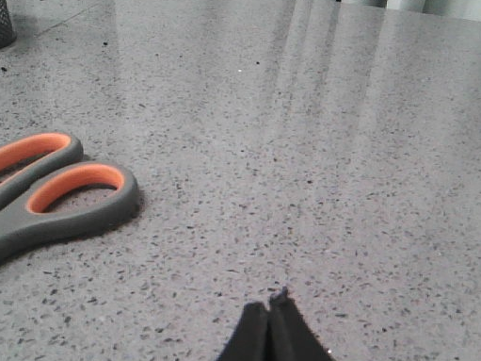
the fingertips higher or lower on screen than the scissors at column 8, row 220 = Lower.
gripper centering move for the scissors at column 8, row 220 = Left 10 cm; up 0 cm.
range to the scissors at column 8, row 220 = 18 cm.
